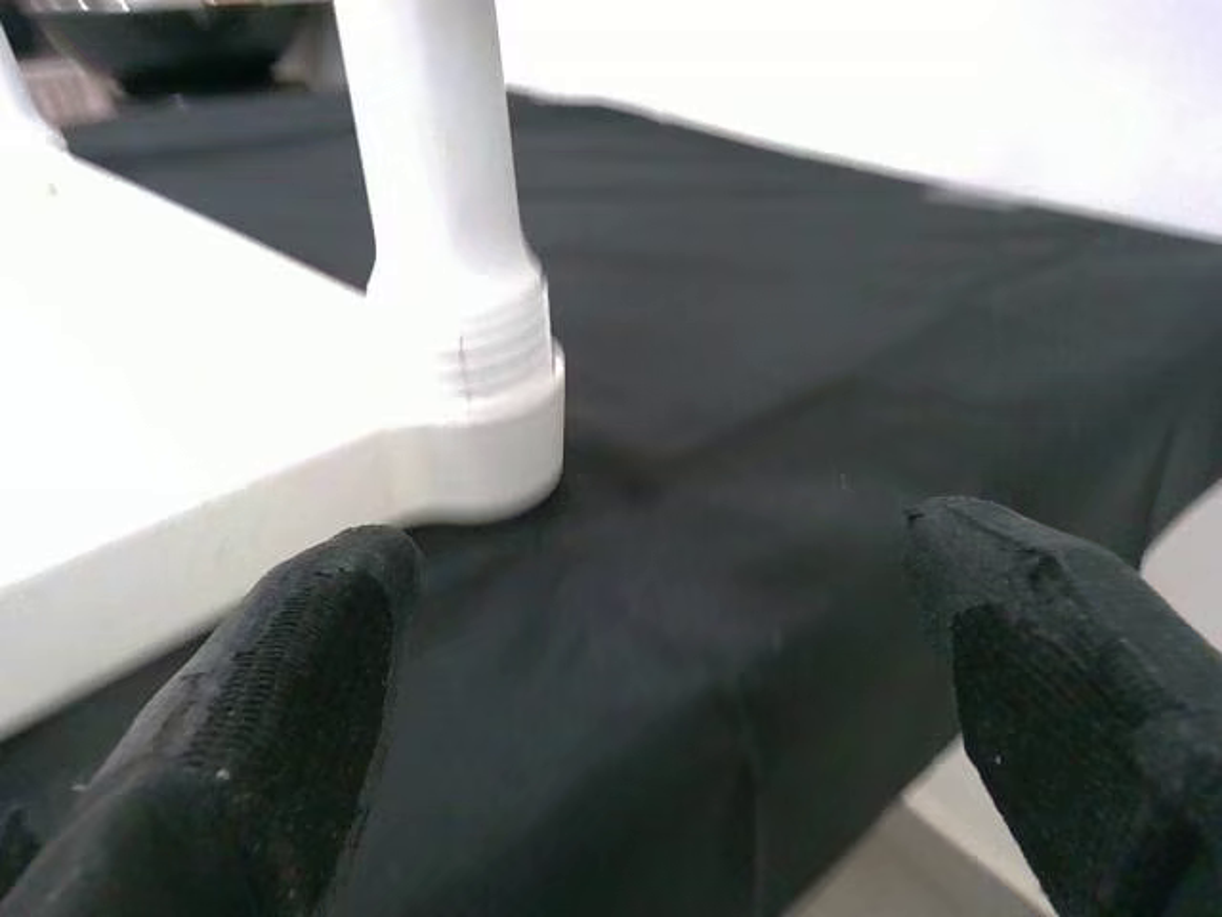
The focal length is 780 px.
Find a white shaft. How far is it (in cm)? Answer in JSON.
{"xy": [422, 58], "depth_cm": 17.3}
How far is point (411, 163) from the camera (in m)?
0.184
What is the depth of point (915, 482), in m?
0.256
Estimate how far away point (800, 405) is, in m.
0.297
